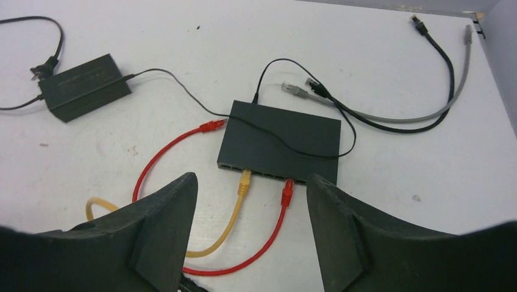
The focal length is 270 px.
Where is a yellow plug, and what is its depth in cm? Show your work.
Location: (244, 180)
Edges: (242, 196), (247, 169)
Apparent size = √((247 − 242)² + (196 − 169)²) = 27 px
Real size ≈ 3.5 cm
Distance = focal length × real size ÷ apparent size = 270 × 3.5 ÷ 27 = 35.0 cm
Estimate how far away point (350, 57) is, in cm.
46.4
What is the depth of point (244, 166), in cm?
34.4
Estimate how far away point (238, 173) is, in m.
0.364
